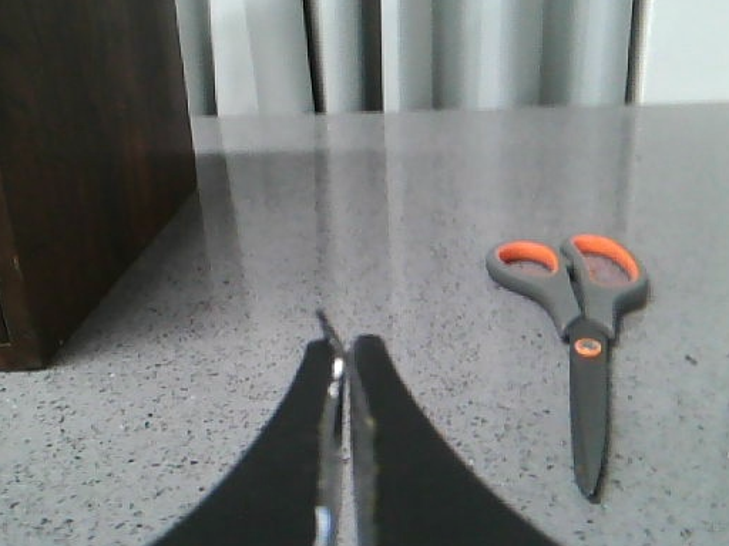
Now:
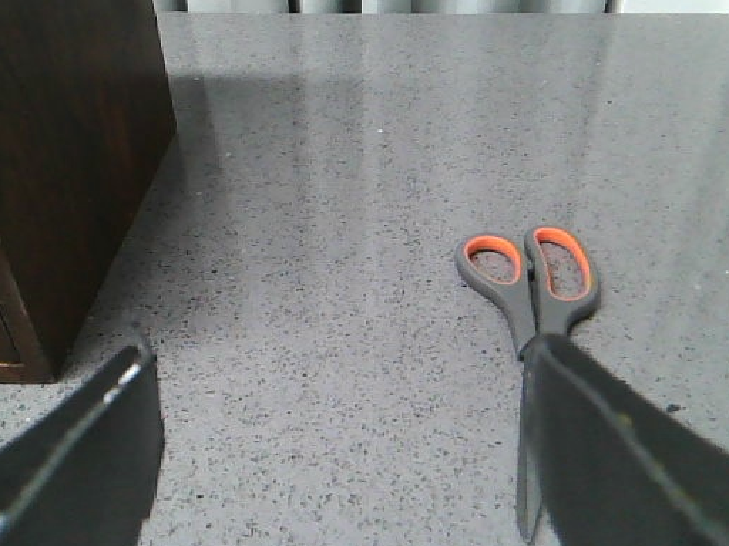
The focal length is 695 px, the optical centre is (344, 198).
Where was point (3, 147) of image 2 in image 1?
[16, 85]
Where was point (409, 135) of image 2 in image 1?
[433, 185]
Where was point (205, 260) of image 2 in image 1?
[217, 275]
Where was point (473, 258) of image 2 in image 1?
[506, 262]
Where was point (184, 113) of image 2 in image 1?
[207, 177]
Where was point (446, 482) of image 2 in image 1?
[486, 446]
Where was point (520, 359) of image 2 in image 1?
[565, 340]
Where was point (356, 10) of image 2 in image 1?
[379, 108]
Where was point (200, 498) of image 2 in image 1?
[193, 464]
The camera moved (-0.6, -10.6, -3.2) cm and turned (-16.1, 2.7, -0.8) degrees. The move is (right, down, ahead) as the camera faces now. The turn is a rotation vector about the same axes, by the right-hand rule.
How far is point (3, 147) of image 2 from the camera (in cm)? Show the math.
In image 1: (16, 85)
Lens distortion: small
Corrected for the turn = (16, 85) rotated by (16.1, -2.7, 0.8) degrees = (-55, -143)
Disparity in y = -143 − 147 = -290 px
Pixels from centre = -143 − 198 = -341 px
Depth = (focal length × move down − pixels from centre × move ahead) / disparity = (695 × (-10.6) − (-341) × (-3.2)) / (-290) = (-7367 − 1091.2) / (-290) = -8458.2 / (-290) = 29.2 cm
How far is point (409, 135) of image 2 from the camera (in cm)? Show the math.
In image 1: (433, 185)
Lens distortion: small
Corrected for the turn = (433, 185) rotated by (16.1, -2.7, 0.8) degrees = (405, -15)
Disparity in y = -15 − 135 = -150 px
Pixels from centre = -15 − 198 = -213 px
Depth = (focal length × move down − pixels from centre × move ahead) / disparity = (695 × (-10.6) − (-213) × (-3.2)) / (-150) = (-7367 − 681.6) / (-150) = -8048.6 / (-150) = 53.7 cm
